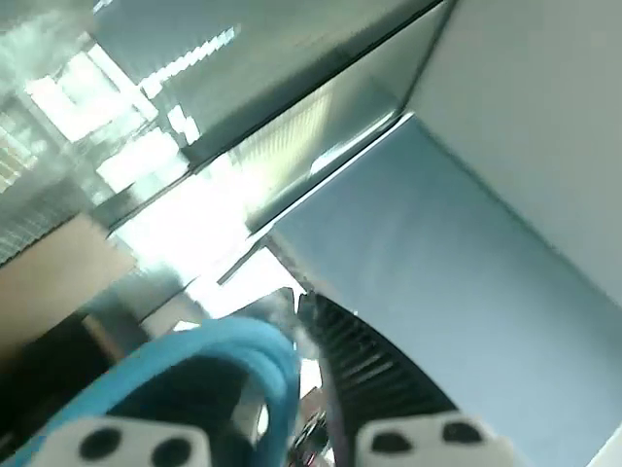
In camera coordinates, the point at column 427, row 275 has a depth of 1.75m.
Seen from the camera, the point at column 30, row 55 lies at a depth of 0.69m.
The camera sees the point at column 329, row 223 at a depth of 1.86m.
